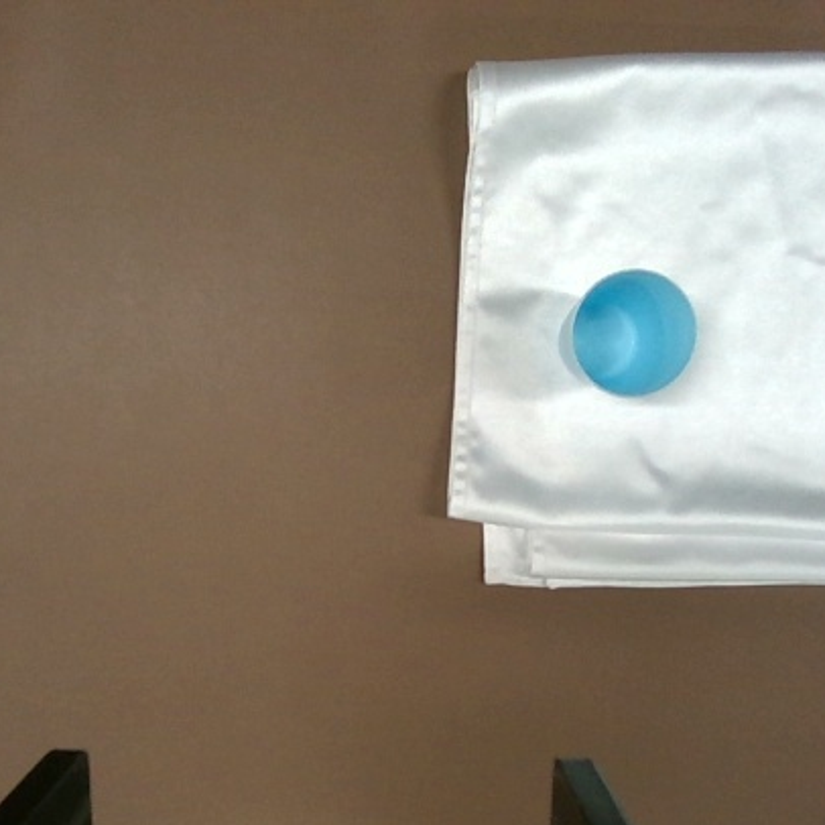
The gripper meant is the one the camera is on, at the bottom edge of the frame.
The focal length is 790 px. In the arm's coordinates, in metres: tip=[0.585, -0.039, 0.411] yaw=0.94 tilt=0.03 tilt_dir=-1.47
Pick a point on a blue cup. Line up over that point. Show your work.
Blue cup: pixel (635, 332)
Spot straight below the gripper: (372, 519)
Gap right in the image ≈ 0.168 m
Gap up in the image ≈ 0.125 m
Image right, in the arm's axes = (cos(yaw), sin(yaw)) = (cos(0.94), sin(0.94)) = (0.590, 0.808)
Image up, in the arm's axes = (-sin(yaw), cos(yaw)) = (-0.808, 0.590)
Move = gap right · image right + gap up · image up = 0.168 · (0.590, 0.808) + 0.125 · (-0.808, 0.590) = (-0.002, 0.209) m
New position = tip + move = (0.585, -0.039) + (-0.002, 0.209) = (0.583, 0.170) m
Length of the move = √((-0.002)² + 0.209²) = 0.209 m
Already lined up (within 0.02 m)? 0.209 ≥ 0.02, so no
